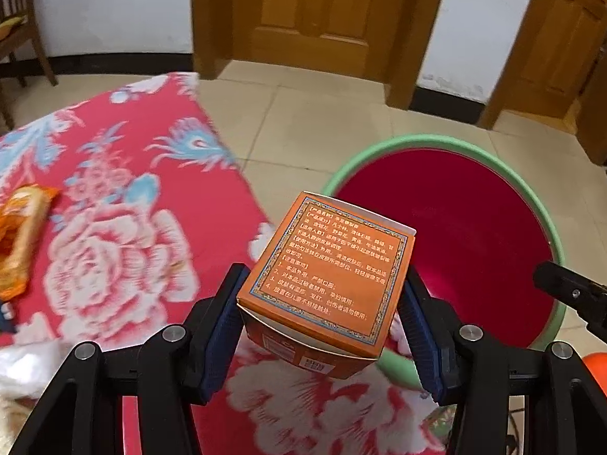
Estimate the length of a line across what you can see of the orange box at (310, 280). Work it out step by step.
Real size ≈ 4.3 cm
Opposite edges: (258, 261), (395, 311)
Size in pixels = √((395 − 258)² + (311 − 261)²) = 146 px
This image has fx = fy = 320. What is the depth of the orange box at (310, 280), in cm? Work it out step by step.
Depth = focal length × real size / size in pixels = 320 × 4.3 / 146 = 9.4 cm
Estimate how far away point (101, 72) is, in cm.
131.5
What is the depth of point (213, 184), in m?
0.23
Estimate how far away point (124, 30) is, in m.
1.17
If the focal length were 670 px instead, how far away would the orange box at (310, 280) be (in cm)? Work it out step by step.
Depth = focal length × real size / size in pixels = 670 × 4.3 / 146 = 19.7 cm
